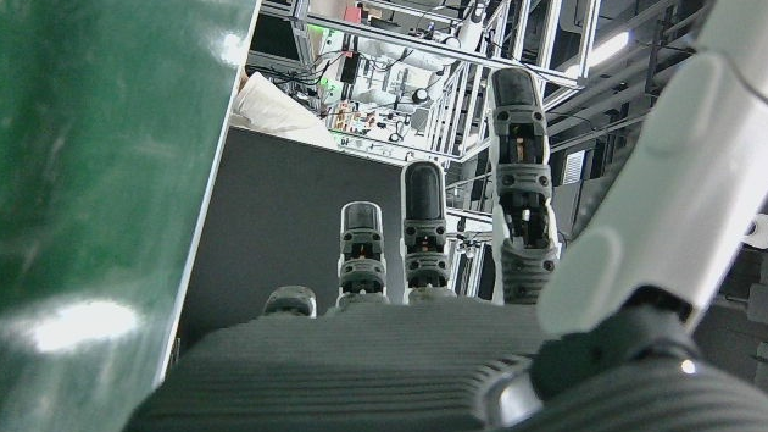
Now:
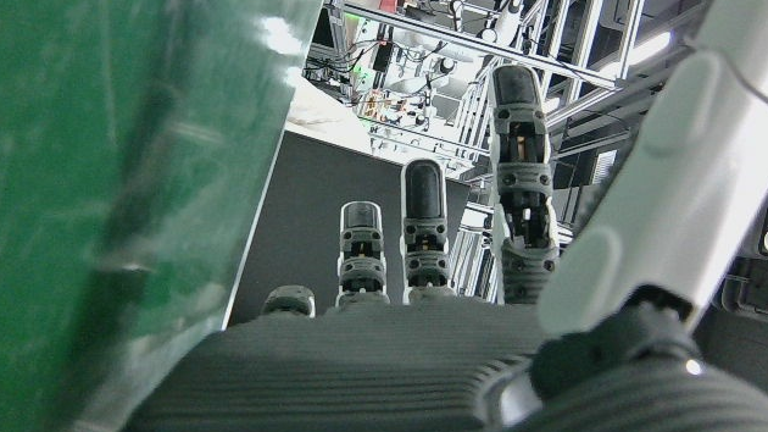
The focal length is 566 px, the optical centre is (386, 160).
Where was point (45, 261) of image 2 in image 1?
out of view
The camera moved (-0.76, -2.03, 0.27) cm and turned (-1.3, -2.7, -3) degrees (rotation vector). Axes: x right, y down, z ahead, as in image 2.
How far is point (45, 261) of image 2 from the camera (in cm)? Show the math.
In image 1: out of view, so can't triangulate
Estimated depth ≈ 6.7 cm
